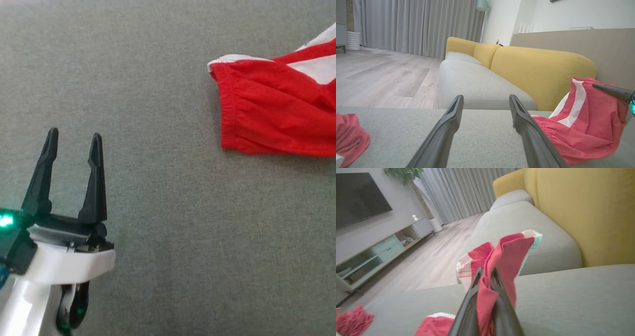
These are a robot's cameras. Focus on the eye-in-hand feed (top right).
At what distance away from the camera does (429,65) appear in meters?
2.39

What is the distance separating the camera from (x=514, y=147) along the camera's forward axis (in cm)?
24.3

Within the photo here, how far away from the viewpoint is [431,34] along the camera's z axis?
3.14 metres

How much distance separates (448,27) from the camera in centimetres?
321.6

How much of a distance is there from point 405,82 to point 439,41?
2256 mm

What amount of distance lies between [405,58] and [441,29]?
1.24 meters

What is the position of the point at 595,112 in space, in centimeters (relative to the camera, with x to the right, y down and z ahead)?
(27.5, 7.0, 27.2)

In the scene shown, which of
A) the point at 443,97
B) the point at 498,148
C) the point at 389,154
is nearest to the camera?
the point at 389,154

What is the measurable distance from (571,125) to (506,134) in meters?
0.18

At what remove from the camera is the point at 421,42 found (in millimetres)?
3115

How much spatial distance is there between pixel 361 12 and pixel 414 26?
1135 millimetres

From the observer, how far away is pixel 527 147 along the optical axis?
0.07m

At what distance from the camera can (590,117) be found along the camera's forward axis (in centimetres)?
28.0

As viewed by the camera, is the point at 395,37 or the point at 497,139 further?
the point at 395,37

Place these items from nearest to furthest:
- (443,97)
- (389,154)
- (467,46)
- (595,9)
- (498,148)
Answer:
(389,154)
(498,148)
(443,97)
(595,9)
(467,46)

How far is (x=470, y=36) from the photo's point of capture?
11.351ft

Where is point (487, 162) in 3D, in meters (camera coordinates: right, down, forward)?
(0.004, 0.140, 0.197)

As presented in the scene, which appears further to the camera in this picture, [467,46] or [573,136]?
[467,46]

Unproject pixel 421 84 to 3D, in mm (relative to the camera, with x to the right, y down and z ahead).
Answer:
(-784, 2, 1403)

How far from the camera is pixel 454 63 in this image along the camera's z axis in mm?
1152

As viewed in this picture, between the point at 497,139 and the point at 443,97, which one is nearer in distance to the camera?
the point at 497,139

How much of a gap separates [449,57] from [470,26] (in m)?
2.00

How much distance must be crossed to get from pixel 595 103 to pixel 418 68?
2292mm
